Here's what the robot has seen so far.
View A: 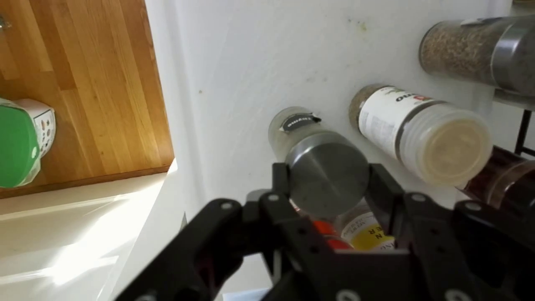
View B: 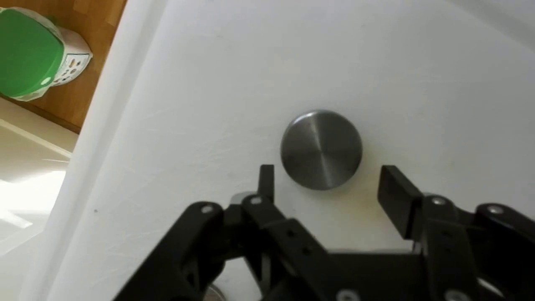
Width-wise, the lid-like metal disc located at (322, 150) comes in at 4 centimeters.
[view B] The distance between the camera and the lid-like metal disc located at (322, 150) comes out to 16 centimeters.
